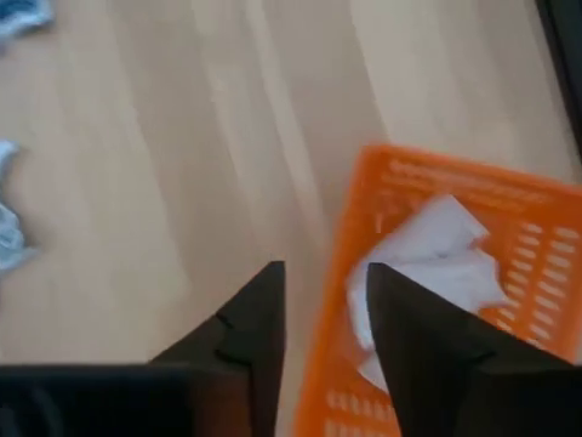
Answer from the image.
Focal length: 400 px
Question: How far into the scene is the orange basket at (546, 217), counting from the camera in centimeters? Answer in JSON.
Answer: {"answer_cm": 19.7}

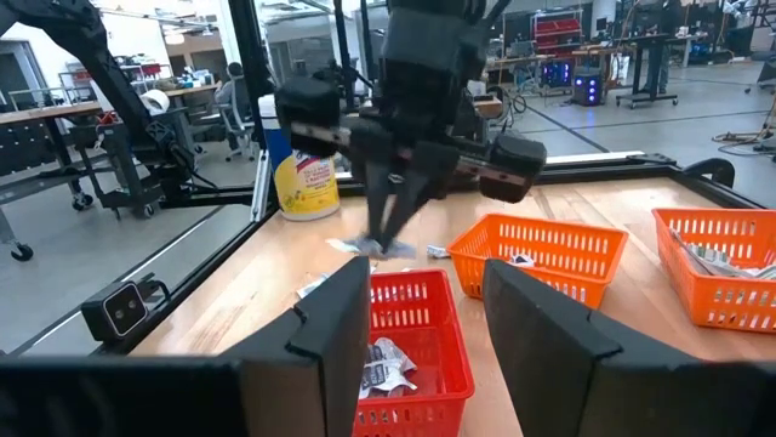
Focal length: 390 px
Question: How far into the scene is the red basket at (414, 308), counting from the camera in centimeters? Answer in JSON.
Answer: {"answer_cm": 37.9}

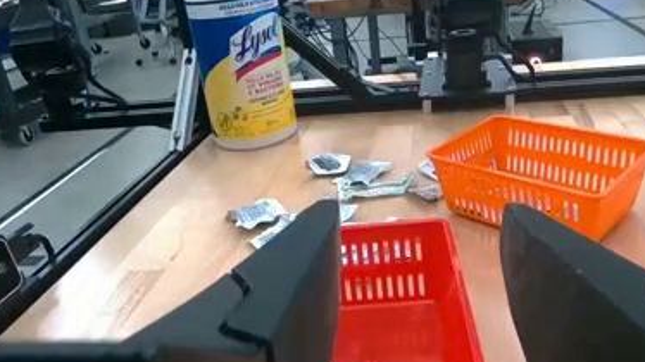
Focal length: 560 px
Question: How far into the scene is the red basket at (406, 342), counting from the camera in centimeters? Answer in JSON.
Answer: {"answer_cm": 36.8}

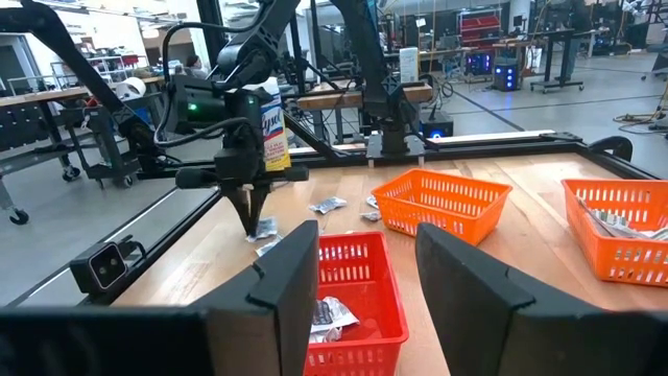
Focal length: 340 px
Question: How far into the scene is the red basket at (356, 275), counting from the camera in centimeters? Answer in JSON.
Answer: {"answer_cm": 39.8}

